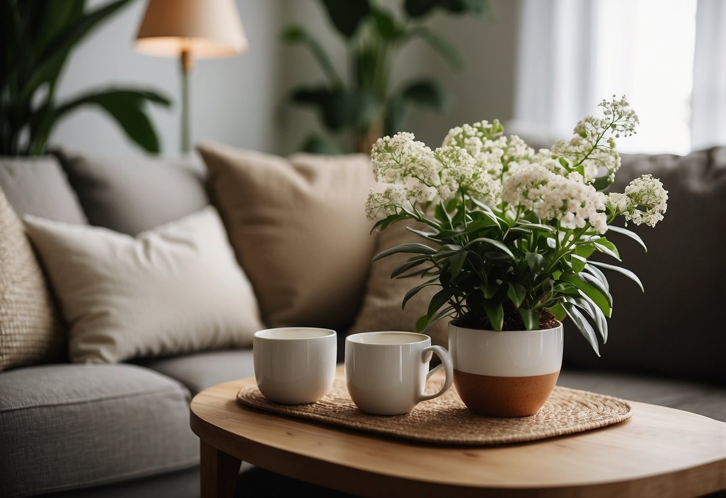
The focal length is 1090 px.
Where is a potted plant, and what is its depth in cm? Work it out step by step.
Location: (512, 244)
Edge pixels: (492, 413), (522, 142)
Apparent size = sqrt((522 - 492)**2 + (413 - 142)**2) = 273 px
Real size ~ 32.6 cm
Distance from the camera = focal length * real size / apparent size = 1090 * 32.6 / 273 = 130.2 cm
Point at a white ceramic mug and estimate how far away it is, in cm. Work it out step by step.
Location: (391, 370)
Edge pixels: (345, 374), (452, 367)
Apparent size = sqrt((452 - 345)**2 + (374 - 367)**2) = 107 px
Real size ~ 12.7 cm
Distance from the camera = focal length * real size / apparent size = 1090 * 12.7 / 107 = 129.4 cm
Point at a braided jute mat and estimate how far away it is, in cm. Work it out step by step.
Location: (457, 416)
Edge pixels: (237, 395), (626, 419)
Apparent size = sqrt((626 - 237)**2 + (419 - 395)**2) = 390 px
Real size ~ 46.5 cm
Distance from the camera = focal length * real size / apparent size = 1090 * 46.5 / 390 = 130.0 cm
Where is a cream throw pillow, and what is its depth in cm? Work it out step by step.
Location: (146, 289)
Edge pixels: (48, 273), (257, 306)
Apparent size = sqrt((257 - 48)**2 + (306 - 273)**2) = 212 px
Real size ~ 37.1 cm
Distance from the camera = focal length * real size / apparent size = 1090 * 37.1 / 212 = 190.8 cm
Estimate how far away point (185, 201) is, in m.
2.180
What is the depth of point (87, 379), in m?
1.705
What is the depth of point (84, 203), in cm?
210.0
